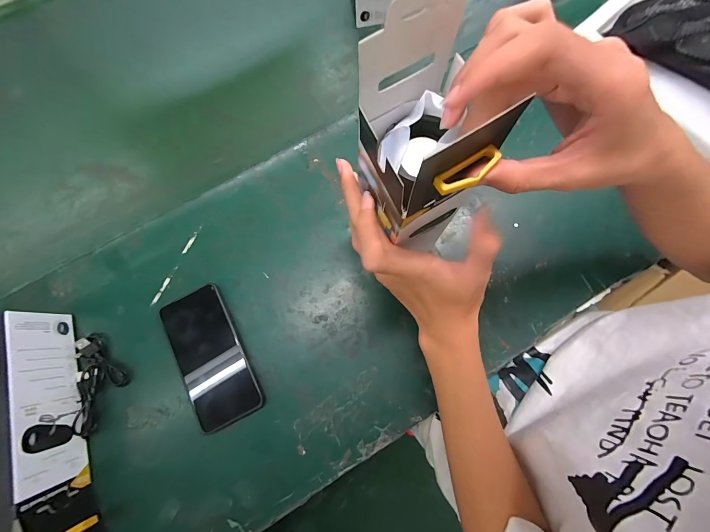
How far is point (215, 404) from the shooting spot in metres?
0.372

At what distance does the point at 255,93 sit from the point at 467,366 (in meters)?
0.472

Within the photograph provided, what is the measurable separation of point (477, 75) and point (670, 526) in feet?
0.880

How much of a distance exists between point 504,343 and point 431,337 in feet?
0.454

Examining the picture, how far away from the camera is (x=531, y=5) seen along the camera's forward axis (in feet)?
0.626

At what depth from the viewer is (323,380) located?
1.252 feet

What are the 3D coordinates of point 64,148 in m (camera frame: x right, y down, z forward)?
(-0.460, -0.186, 0.502)

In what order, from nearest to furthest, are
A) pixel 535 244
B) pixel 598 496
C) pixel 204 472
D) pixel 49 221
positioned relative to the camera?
pixel 598 496 → pixel 204 472 → pixel 535 244 → pixel 49 221

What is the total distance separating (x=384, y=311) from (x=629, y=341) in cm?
26.3

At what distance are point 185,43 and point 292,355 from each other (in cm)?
60.4

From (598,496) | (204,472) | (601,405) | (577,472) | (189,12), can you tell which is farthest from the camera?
(189,12)

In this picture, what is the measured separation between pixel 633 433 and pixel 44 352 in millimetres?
574

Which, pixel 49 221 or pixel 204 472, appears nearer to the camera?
pixel 204 472

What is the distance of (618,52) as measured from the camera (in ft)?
0.524

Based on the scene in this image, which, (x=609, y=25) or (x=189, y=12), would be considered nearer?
(x=609, y=25)

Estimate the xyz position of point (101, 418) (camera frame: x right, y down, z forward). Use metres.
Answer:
(-0.300, 0.181, 0.376)

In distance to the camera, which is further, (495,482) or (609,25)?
(609,25)

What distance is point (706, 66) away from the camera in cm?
43.3

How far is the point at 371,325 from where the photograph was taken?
39.8 cm

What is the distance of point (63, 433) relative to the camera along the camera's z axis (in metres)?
0.355

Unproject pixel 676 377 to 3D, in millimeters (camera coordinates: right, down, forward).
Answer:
(246, 86, 243)

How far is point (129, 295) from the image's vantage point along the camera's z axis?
1.370 feet

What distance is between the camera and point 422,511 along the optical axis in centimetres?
109.3
